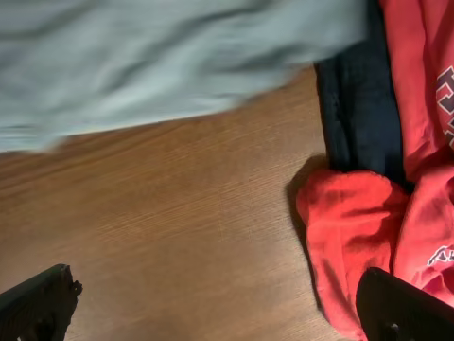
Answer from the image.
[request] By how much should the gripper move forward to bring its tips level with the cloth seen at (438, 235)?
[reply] approximately 6.3 in
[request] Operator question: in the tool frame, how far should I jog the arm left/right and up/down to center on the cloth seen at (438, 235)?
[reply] right by 8.0 in and down by 3.9 in
